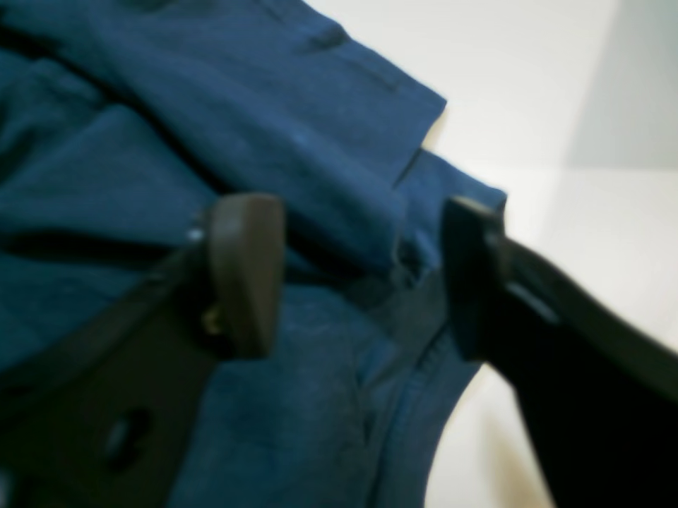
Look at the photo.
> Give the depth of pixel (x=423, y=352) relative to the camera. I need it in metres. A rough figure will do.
0.19 metres
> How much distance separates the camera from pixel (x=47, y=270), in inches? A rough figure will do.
7 inches
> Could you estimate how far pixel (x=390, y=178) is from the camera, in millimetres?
199 millimetres
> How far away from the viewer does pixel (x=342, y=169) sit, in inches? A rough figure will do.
6 inches
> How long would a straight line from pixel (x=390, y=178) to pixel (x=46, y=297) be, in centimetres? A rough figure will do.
16 centimetres
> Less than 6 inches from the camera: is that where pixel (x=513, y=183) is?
No
